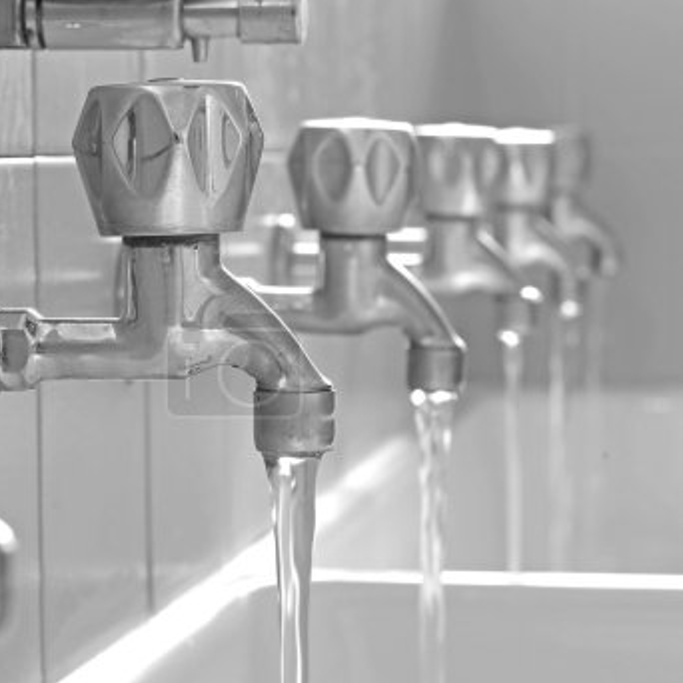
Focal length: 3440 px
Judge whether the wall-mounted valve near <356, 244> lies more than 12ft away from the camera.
no
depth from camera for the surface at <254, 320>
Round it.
approx. 4ft
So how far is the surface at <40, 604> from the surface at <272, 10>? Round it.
approx. 1ft
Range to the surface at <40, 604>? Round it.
approx. 4ft
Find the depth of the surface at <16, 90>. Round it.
approx. 4ft
